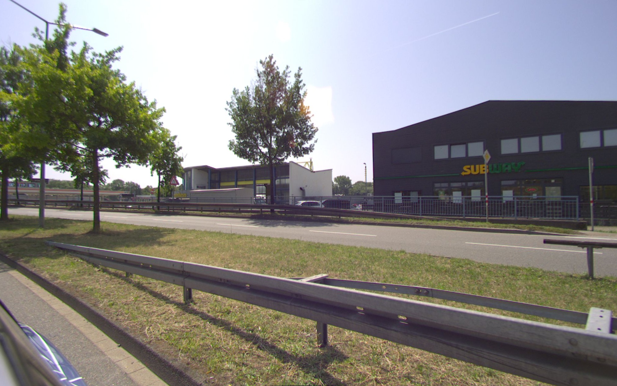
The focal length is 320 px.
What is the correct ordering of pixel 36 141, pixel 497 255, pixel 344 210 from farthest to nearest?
1. pixel 344 210
2. pixel 36 141
3. pixel 497 255

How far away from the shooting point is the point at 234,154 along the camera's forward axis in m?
21.2

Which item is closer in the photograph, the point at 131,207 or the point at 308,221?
the point at 308,221

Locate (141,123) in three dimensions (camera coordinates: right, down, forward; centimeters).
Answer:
(-585, -241, 1158)

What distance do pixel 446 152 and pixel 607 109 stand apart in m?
9.43

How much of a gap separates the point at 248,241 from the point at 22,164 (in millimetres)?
15597

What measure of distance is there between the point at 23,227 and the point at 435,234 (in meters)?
17.7

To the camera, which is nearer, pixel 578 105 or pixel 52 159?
pixel 52 159

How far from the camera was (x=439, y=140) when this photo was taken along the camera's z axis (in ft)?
82.1

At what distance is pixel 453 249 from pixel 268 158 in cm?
1415

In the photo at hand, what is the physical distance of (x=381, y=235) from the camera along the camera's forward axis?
37.4 ft

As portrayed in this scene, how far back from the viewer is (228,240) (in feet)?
31.9

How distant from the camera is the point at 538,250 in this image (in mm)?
8071

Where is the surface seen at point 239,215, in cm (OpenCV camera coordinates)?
(-412, 152, 2074)

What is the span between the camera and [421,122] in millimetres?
25727

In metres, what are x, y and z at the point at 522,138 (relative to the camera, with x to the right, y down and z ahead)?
(15.14, -3.60, 22.23)

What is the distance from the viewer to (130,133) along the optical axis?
12440 mm

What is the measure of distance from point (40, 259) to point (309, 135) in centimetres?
1565

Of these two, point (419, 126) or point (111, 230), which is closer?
point (111, 230)

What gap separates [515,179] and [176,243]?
2259cm

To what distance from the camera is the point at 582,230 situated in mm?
12777

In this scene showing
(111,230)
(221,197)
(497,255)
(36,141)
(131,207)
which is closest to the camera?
(497,255)

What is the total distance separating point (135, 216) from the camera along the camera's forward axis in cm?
2367
